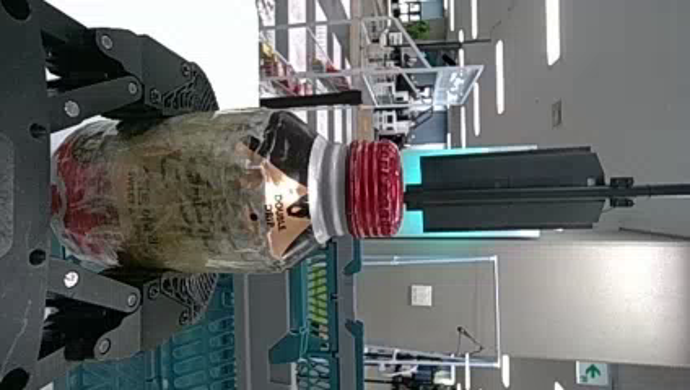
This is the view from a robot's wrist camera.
distance from camera to the point at (668, 150) (m):
2.29
the point at (666, 221) distance from viewpoint (m):
2.24
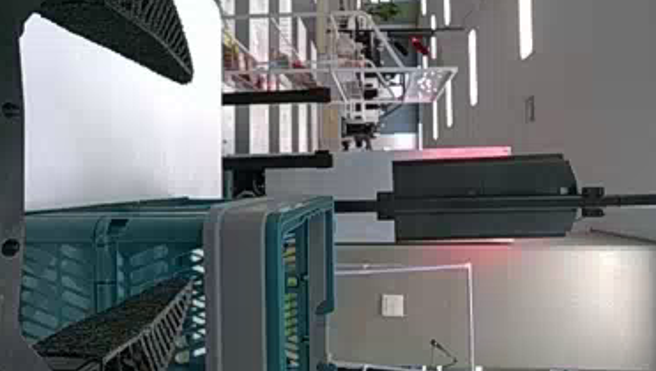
distance from camera to the point at (428, 361) (m):
2.24
the point at (76, 124) distance from viewpoint (m):
0.44
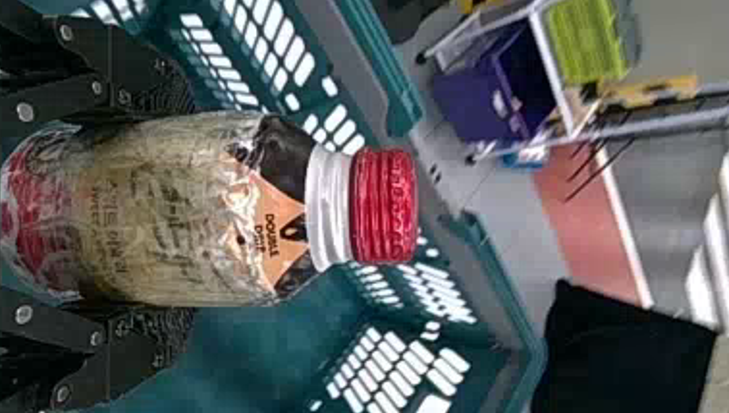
distance from camera to the point at (702, 14) (m):
1.55
the point at (486, 307) distance from viewpoint (m):
0.38
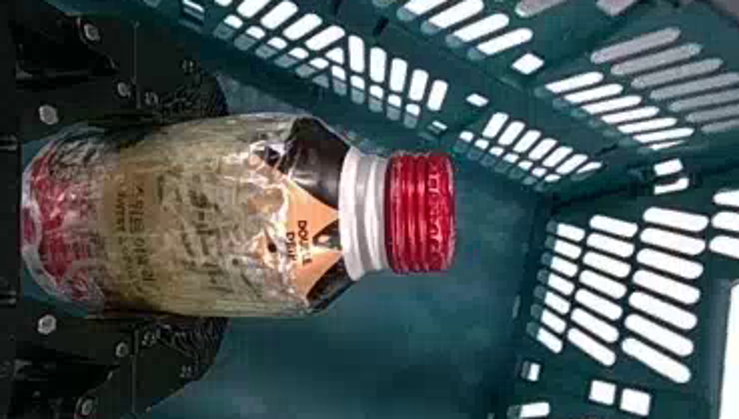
distance from camera to the point at (163, 183) (m):
0.13
the point at (503, 247) distance from viewpoint (m):
0.35
